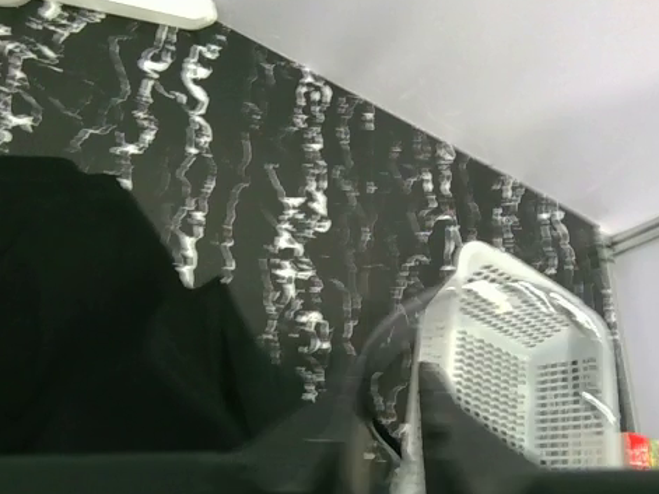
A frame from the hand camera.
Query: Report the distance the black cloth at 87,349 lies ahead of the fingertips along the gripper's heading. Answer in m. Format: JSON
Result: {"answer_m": 0.153}
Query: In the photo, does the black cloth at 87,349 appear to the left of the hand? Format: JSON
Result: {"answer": true}
